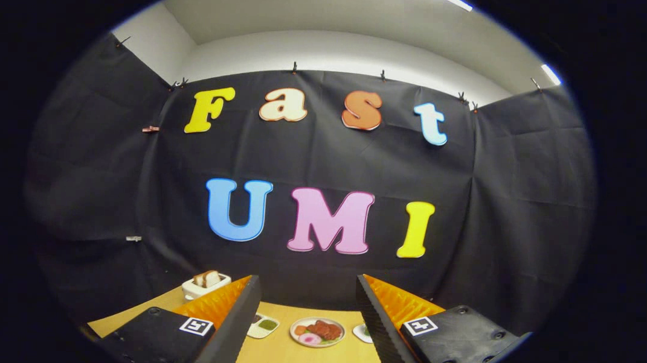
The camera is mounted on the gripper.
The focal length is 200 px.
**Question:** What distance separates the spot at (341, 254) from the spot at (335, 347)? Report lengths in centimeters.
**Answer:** 44.4 cm

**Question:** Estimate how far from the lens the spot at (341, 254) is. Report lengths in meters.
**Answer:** 0.773 m

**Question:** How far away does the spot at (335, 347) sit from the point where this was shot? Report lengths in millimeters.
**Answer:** 423 mm

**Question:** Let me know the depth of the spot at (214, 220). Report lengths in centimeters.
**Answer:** 79.7 cm

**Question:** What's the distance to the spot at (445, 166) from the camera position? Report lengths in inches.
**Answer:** 32.1 in

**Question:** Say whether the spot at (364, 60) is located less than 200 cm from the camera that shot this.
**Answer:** yes

